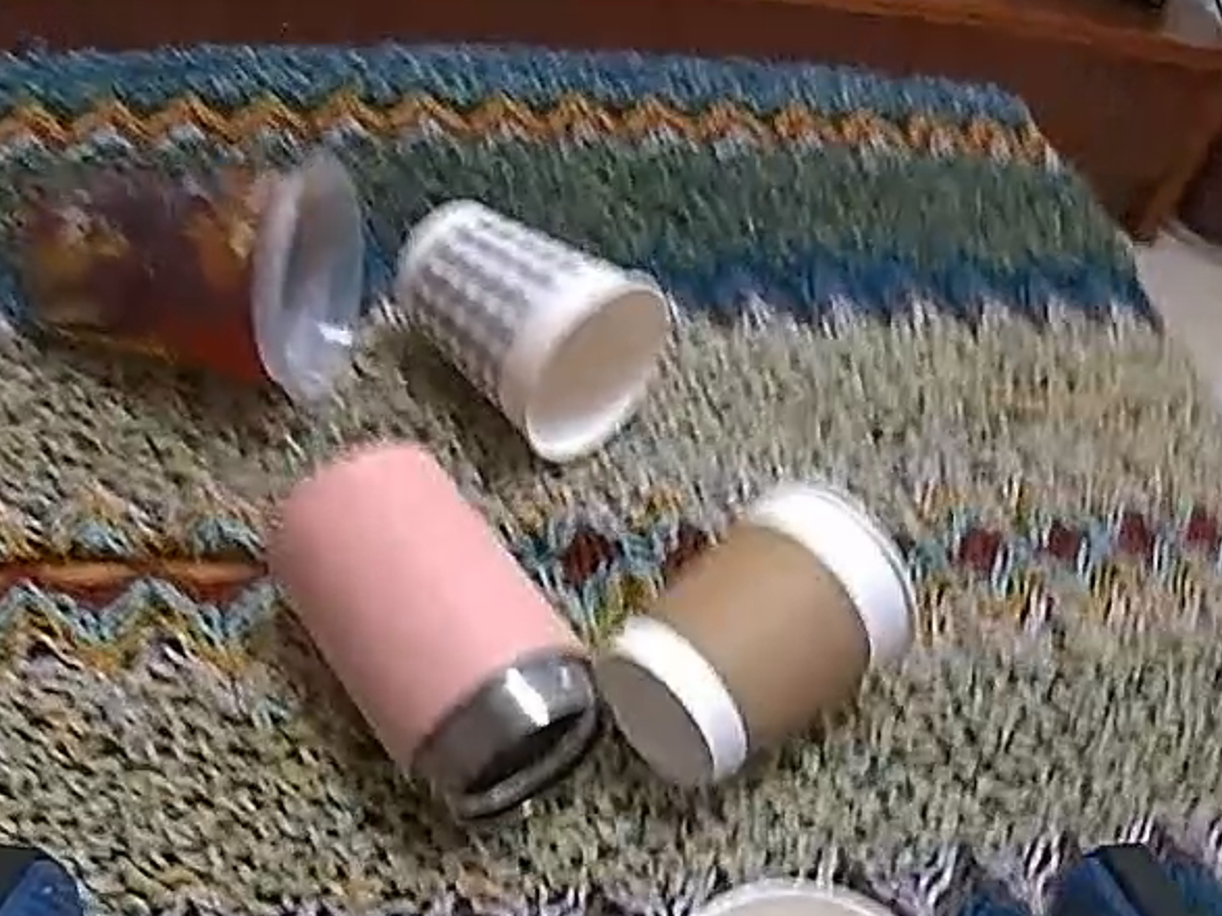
Horizontally in the photo, is the path from the pink steel mug to the brown paper cup located at column 756, row 631 to the right or to the left?
Answer:
right
The checked cup located at column 527, row 325 narrower than 3cm?
Answer:
no
which direction does the dark printed cup located at column 155, row 265 need to be dragged to reach the pink steel mug, right or left?
Answer:
right
